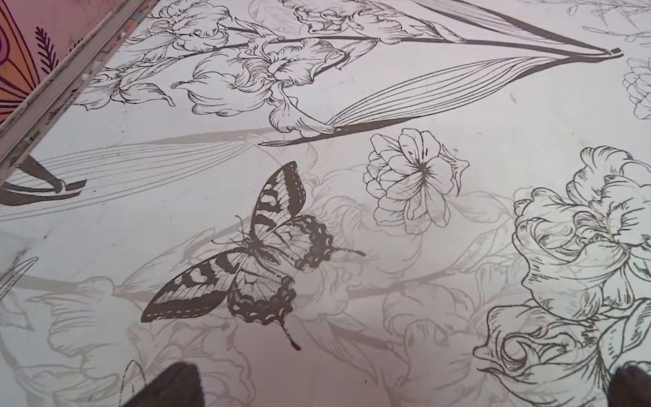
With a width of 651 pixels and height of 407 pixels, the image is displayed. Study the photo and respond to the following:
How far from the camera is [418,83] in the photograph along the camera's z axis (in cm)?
25.4

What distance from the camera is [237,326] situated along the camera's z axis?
0.614 ft

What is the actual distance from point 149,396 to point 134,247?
0.131 meters

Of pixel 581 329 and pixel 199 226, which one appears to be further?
pixel 199 226

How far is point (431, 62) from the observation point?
0.867 ft

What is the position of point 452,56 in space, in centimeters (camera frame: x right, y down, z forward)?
(8.6, -9.3, 26.6)

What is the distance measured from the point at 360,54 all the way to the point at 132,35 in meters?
0.153

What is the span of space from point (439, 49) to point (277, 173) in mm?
137

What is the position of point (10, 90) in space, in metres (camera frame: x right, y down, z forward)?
(-0.210, -0.076, 0.330)

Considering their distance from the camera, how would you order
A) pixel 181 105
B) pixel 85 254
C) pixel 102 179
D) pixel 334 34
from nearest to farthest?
pixel 85 254, pixel 102 179, pixel 181 105, pixel 334 34

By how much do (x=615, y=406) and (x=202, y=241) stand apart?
172 millimetres

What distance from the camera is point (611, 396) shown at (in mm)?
92

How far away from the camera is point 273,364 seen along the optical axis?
0.581ft

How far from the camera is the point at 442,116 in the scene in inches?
9.34

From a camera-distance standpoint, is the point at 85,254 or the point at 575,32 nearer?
the point at 85,254

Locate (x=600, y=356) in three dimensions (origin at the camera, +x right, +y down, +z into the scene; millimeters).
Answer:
(111, 58, 159)

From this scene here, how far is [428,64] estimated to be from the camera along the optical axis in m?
0.263

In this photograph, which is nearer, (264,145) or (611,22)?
(264,145)

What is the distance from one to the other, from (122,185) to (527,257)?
0.655 ft

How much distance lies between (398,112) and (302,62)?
75 millimetres

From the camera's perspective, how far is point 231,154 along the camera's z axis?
0.237 m

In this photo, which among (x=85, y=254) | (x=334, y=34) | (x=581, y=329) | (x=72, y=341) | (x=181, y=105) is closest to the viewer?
(x=581, y=329)

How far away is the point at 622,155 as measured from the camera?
0.207m
